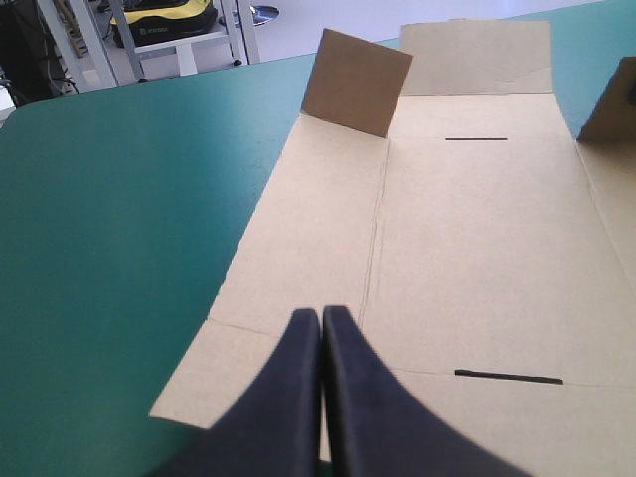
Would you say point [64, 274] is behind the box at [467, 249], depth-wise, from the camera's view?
Yes
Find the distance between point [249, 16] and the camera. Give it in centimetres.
167 cm
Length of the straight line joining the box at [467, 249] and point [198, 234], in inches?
9 in
